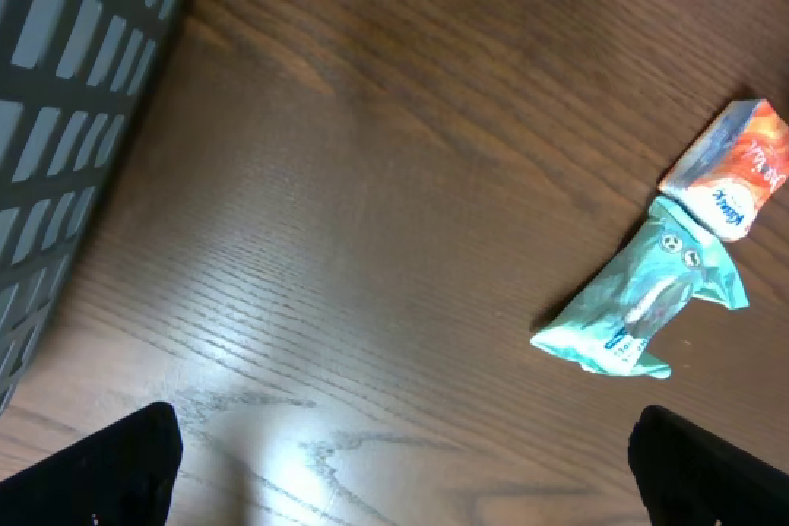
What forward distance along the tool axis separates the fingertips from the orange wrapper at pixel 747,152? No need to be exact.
Something like 8 in.
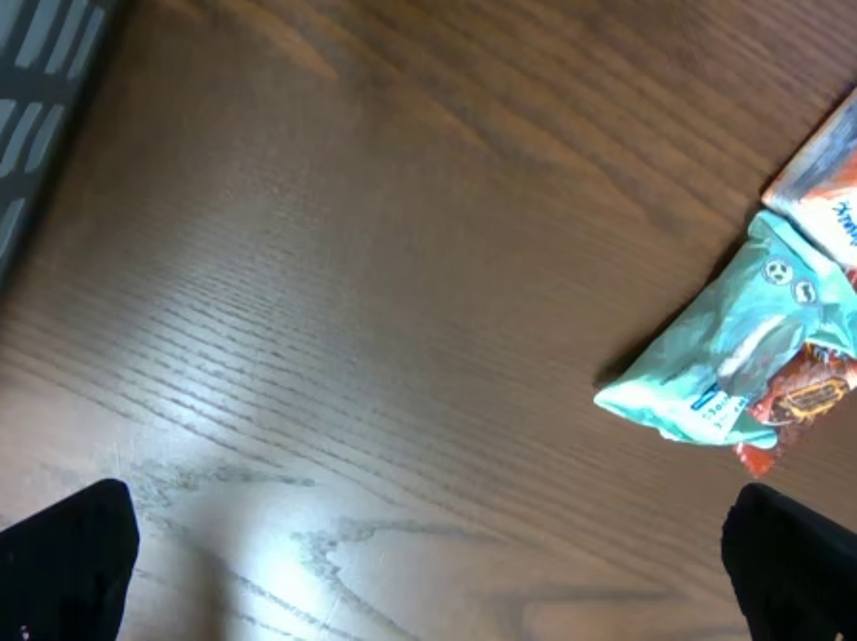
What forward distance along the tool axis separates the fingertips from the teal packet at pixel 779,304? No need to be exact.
Something like 7 in.
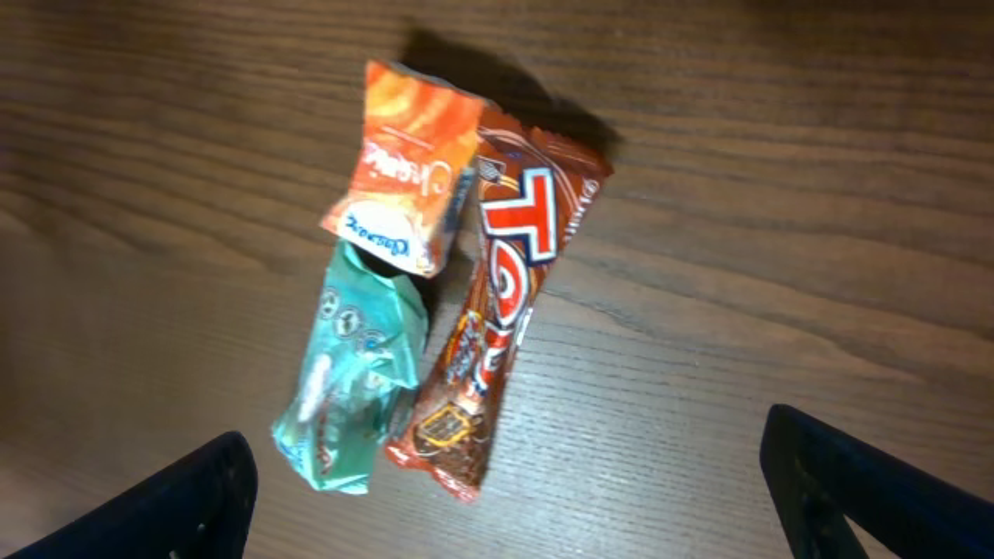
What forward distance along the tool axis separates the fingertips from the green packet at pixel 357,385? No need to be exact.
Something like 4 in.
